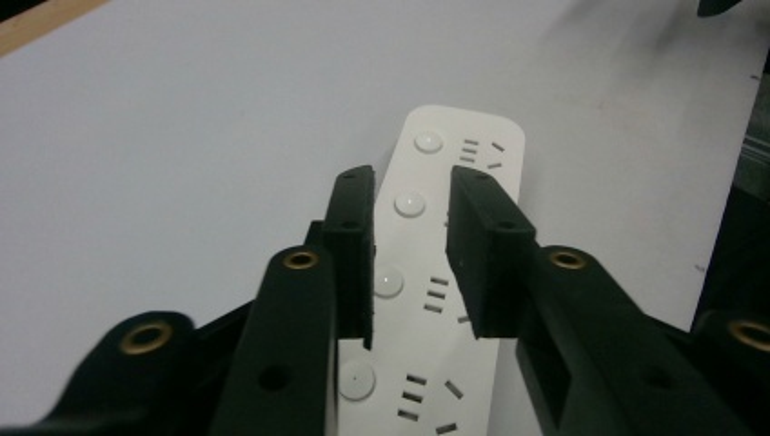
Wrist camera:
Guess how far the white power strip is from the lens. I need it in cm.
About 15.2 cm.
